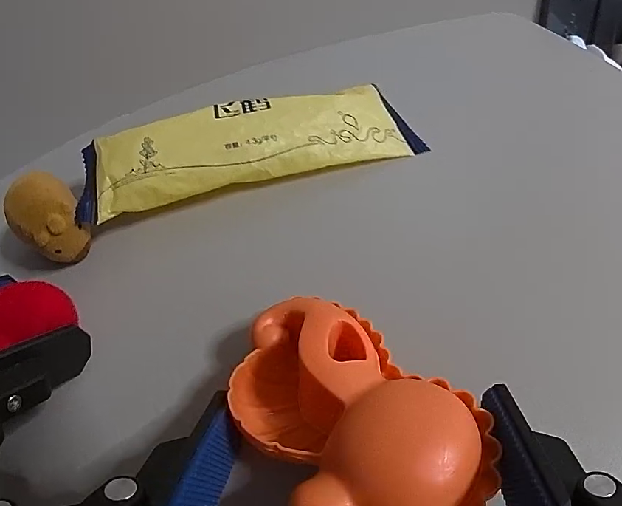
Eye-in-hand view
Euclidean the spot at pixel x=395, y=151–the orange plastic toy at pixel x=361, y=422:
136 mm.
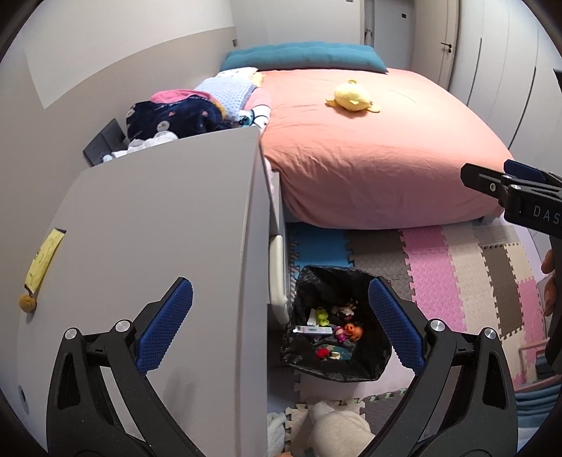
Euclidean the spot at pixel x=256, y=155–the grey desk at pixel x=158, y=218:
161 mm.
